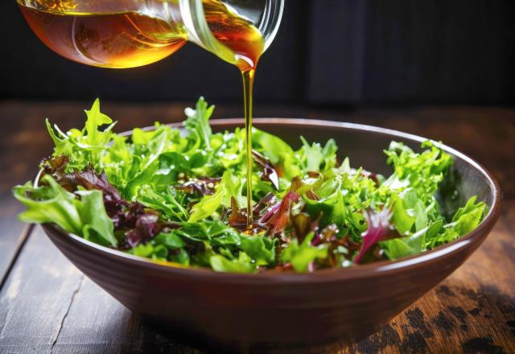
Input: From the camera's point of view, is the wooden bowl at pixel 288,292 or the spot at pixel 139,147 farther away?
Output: the spot at pixel 139,147
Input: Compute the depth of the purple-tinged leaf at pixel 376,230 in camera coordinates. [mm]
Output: 601 millimetres
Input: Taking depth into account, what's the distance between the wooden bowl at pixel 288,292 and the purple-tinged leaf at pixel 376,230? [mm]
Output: 80 millimetres
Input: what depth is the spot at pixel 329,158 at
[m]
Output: 0.79 metres
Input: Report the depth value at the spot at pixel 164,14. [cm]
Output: 65 centimetres
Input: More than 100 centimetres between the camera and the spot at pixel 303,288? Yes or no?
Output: no
